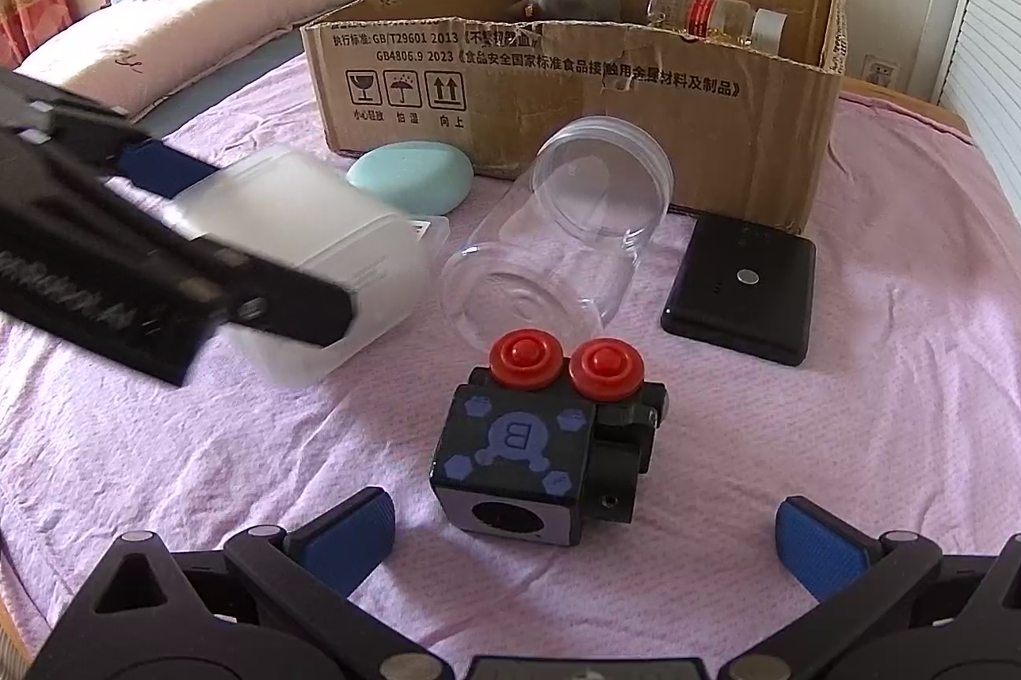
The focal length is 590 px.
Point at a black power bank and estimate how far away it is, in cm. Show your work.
Position in the image: (740, 292)
Opposite edges: (679, 269), (811, 305)
Apparent span = sqrt((811 - 679)**2 + (305 - 269)**2) = 137 px
True span ~ 5.0 cm
Depth = focal length * true span / apparent span = 590 * 5.0 / 137 = 21.5 cm
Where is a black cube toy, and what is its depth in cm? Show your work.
Position in the image: (547, 438)
Opposite edges: (518, 537), (574, 352)
Apparent span = sqrt((574 - 518)**2 + (537 - 352)**2) = 193 px
True span ~ 4.9 cm
Depth = focal length * true span / apparent span = 590 * 4.9 / 193 = 15.0 cm
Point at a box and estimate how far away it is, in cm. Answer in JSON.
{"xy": [424, 63], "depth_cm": 23.2}
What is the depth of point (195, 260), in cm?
9.9
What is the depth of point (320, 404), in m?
0.175
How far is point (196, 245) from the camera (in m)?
0.101
